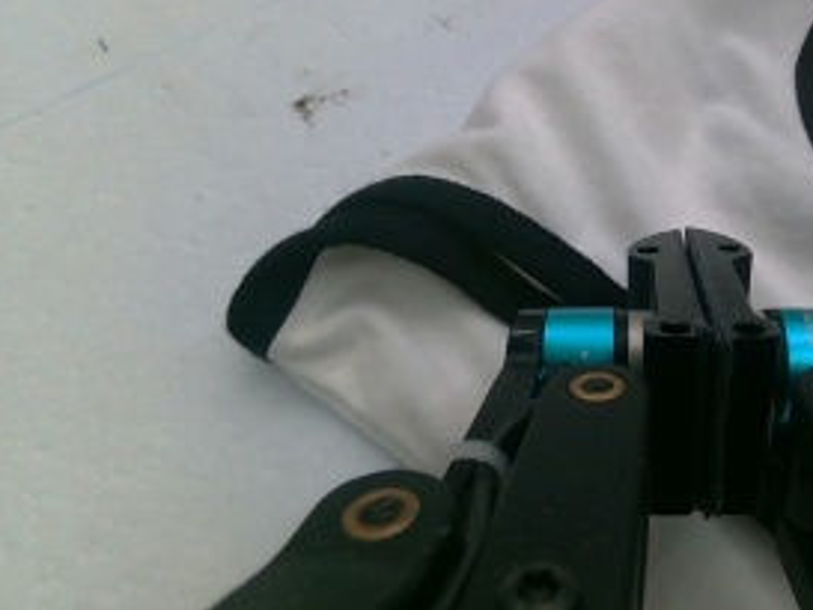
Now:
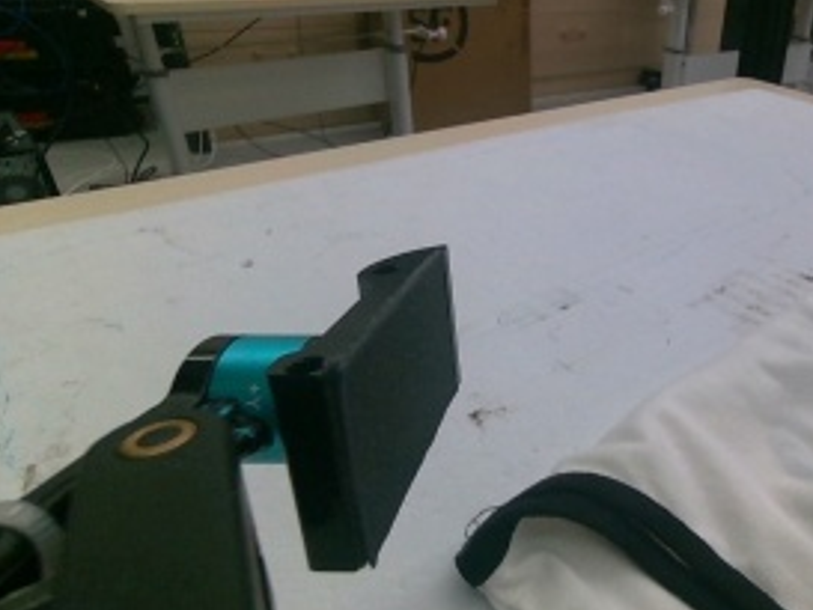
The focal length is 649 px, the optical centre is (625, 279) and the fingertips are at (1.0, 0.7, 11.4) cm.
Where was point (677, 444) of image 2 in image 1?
[550, 124]
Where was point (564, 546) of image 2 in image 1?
[391, 291]
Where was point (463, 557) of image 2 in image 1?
[233, 317]
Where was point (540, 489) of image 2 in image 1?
[346, 207]
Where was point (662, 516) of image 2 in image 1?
[510, 222]
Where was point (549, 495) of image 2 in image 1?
[356, 215]
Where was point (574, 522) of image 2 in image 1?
[388, 253]
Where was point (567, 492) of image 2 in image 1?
[381, 208]
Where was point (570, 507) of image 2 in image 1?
[382, 230]
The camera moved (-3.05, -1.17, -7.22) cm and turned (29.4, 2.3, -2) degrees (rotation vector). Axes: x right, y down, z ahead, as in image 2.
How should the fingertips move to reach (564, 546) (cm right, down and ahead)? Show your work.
Same point in image 1: (391, 291)
Lens distortion: small
Corrected for the turn = (391, 291) rotated by (-29.4, -2.3, 2) degrees = (314, 653)
Disparity in x = 314 - 564 = -250 px
Pixels from centre = 314 - 625 = -311 px
Depth = (focal length × move right - pixels from centre × move ahead) / disparity = (649 × (-3.05) - (-311) × (-7.22)) / (-250) = (-1979.45 - 2245.42) / (-250) = -4224.87 / (-250) = 16.9 cm
Right of the camera = (x - centre x) × depth / focal length = (564 - 625) × 16.9 / 649 = -1.6 cm
Down from the camera = (y - centre y) × depth / focal length = (546 - 279) × 16.9 / 649 = 7.0 cm
From the fingertips = (right, down, depth) - fingertips = (-1.6, 7.0, 16.9) - (1.0, 0.7, 11.4) = (-2.6, 6.3, 5.5) cm
Between the fingers? no
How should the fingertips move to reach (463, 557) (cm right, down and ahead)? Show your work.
Same point in image 1: (233, 317)
Lens distortion: small
Corrected for the turn = (233, 317) rotated by (-29.4, -2.3, 2) degrees = (112, 685)
Disparity in x = 112 - 463 = -351 px
Pixels from centre = 112 - 625 = -513 px
Depth = (focal length × move right - pixels from centre × move ahead) / disparity = (649 × (-3.05) - (-513) × (-7.22)) / (-351) = (-1979.45 - 3703.86) / (-351) = -5683.31 / (-351) = 16.2 cm
Right of the camera = (x - centre x) × depth / focal length = (463 - 625) × 16.2 / 649 = -4.0 cm
Down from the camera = (y - centre y) × depth / focal length = (557 - 279) × 16.2 / 649 = 6.9 cm
From the fingertips = (right, down, depth) - fingertips = (-4.0, 6.9, 16.2) - (1.0, 0.7, 11.4) = (-5.0, 6.2, 4.8) cm
Between the fingers? no
